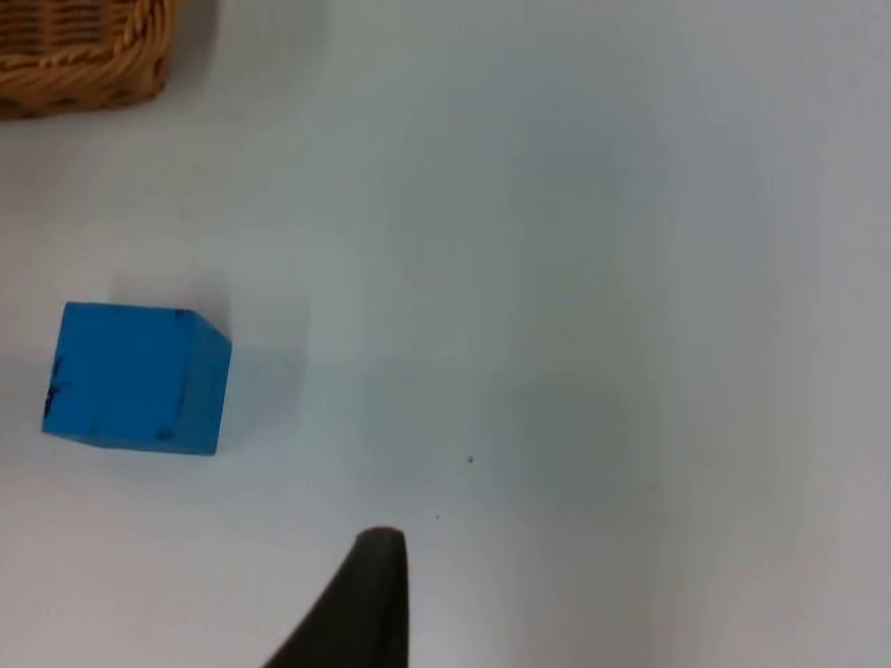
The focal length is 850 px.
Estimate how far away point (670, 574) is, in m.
0.331
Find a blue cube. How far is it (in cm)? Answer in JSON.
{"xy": [131, 380], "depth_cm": 30.7}
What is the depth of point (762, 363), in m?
0.349
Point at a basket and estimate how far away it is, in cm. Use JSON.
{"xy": [85, 61], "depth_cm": 31.9}
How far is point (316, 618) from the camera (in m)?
0.090
